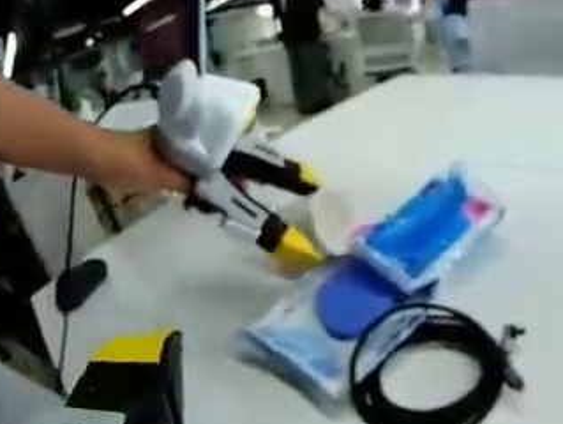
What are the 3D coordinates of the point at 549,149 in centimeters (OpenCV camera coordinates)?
(39.7, -9.0, 45.0)

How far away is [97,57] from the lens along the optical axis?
16.573 feet

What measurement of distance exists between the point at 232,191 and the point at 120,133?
4.36 inches

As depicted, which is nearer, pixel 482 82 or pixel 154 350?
pixel 154 350

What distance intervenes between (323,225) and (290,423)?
18.5cm

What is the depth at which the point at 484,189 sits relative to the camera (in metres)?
0.340

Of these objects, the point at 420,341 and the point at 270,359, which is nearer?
the point at 420,341

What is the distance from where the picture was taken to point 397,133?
2.184 ft

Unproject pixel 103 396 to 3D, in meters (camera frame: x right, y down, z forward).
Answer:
(-0.049, 0.047, 0.081)

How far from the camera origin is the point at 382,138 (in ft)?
2.181

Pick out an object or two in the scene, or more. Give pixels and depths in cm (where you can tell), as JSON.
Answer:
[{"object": "cup", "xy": [327, 218], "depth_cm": 35.9}, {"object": "tissue pack", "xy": [422, 230], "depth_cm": 32.5}, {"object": "cable", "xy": [422, 371]}, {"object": "packet", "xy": [307, 341], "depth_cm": 28.9}]

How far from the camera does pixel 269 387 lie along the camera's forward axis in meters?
0.272

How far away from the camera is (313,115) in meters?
3.891

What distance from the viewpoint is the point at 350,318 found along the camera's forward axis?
0.962ft

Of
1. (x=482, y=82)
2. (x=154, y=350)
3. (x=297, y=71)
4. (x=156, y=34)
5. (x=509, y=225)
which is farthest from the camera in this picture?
(x=297, y=71)

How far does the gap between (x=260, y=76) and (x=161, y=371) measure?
5080 millimetres

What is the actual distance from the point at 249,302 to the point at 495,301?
230 mm

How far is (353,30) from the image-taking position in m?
2.868
